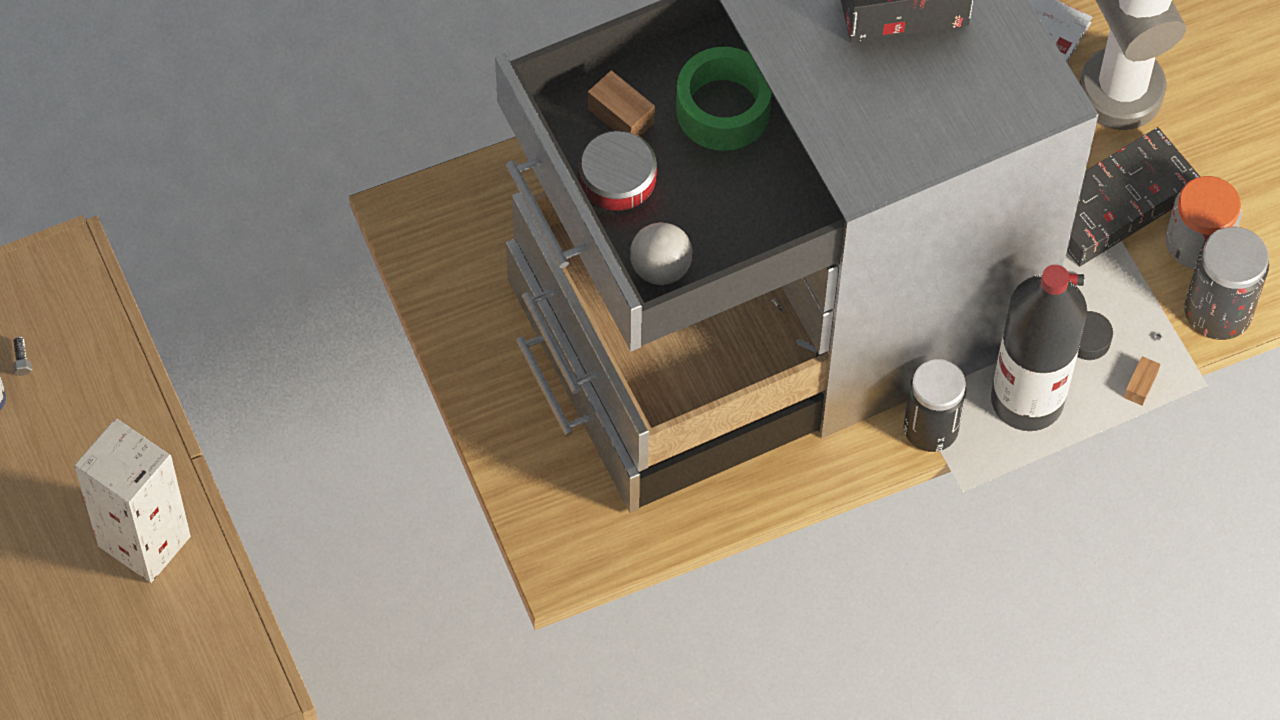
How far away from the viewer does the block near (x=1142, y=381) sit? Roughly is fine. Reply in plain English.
Its depth is about 4.5 meters.
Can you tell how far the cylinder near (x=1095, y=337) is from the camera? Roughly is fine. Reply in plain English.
4.5 meters or so.
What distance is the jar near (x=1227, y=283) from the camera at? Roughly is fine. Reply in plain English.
It's 4.4 meters away.
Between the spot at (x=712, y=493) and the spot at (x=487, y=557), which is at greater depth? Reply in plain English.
The spot at (x=487, y=557), it's more distant.
